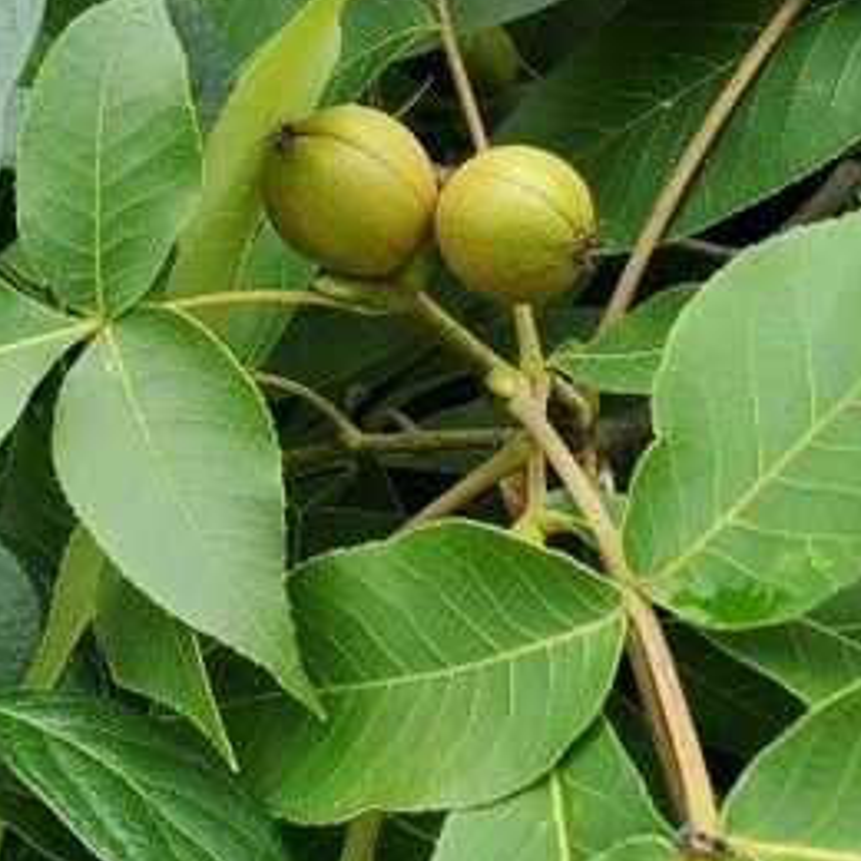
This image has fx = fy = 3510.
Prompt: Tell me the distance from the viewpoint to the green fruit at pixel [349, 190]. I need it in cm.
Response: 57.9 cm

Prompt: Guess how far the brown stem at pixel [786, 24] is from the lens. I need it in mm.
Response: 645 mm

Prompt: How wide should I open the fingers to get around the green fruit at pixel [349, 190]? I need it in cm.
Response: 2.7 cm

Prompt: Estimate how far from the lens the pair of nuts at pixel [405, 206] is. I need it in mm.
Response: 583 mm

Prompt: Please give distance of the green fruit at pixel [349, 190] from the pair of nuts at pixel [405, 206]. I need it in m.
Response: 0.010 m

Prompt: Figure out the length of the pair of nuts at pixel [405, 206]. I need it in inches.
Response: 2.2 in

